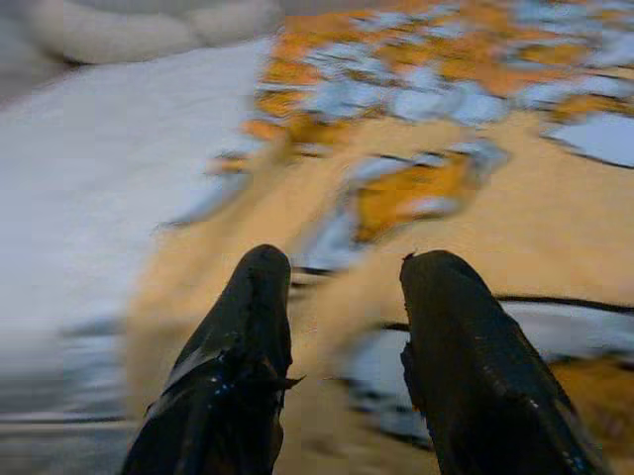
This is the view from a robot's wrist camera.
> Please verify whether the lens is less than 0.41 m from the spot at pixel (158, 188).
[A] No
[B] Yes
[A]
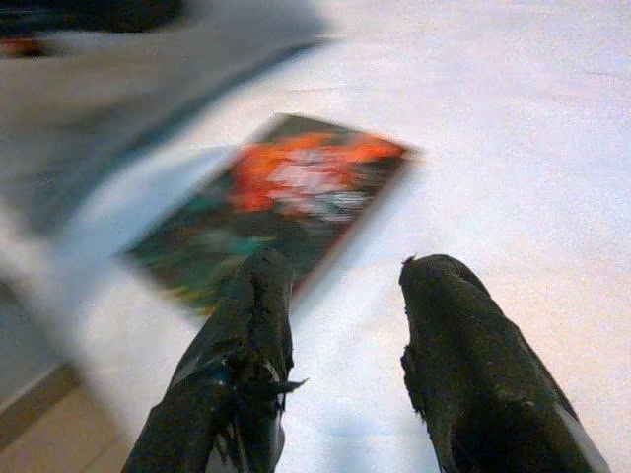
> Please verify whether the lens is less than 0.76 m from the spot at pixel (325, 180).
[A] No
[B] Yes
[B]
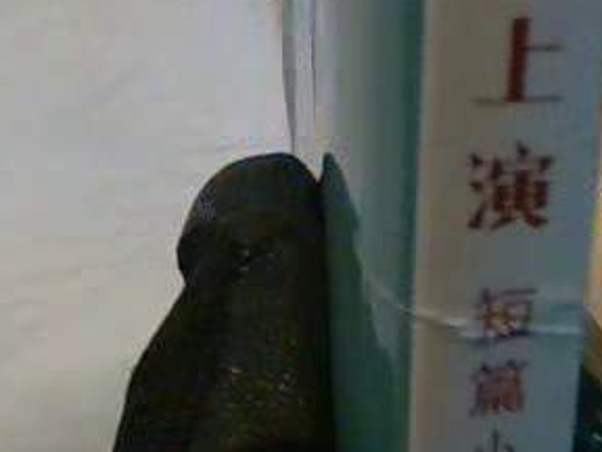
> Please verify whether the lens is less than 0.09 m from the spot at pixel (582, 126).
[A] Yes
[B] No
[A]
